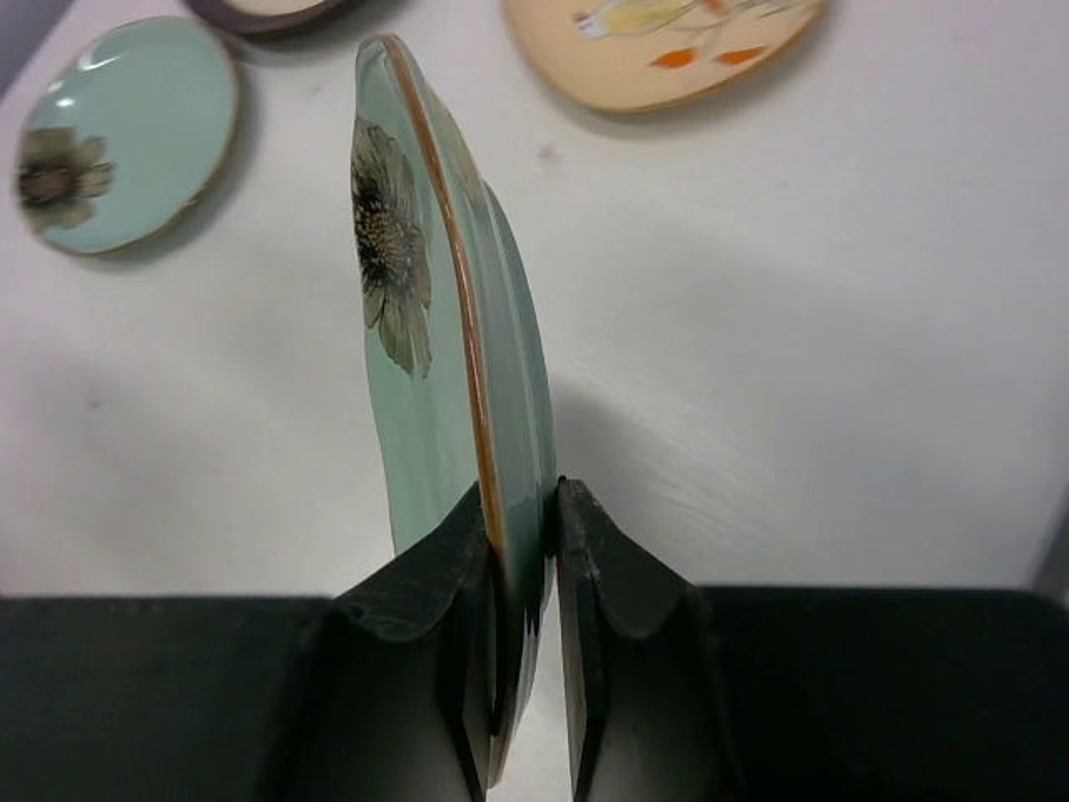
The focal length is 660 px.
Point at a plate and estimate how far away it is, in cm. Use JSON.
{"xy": [124, 142], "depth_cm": 49.8}
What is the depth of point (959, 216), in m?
0.341
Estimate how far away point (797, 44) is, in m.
0.387
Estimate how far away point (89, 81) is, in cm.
51.3
